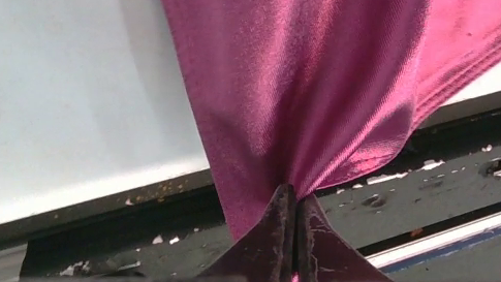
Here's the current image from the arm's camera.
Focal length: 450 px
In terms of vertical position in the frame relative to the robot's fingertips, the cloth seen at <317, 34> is further up.
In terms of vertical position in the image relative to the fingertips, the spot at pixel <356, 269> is further down.
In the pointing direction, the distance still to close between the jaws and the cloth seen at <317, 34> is 0.045 m.
